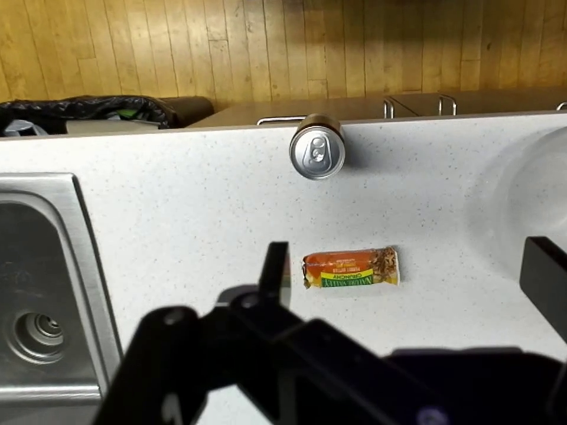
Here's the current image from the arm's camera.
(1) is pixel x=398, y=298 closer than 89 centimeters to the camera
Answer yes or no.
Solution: Yes
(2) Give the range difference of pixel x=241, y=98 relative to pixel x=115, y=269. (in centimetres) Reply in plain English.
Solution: Subtracting the depth of pixel x=115, y=269 from that of pixel x=241, y=98 gives 78.4 centimeters.
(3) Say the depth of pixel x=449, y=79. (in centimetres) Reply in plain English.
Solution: In camera coordinates, pixel x=449, y=79 has a depth of 128.7 centimeters.
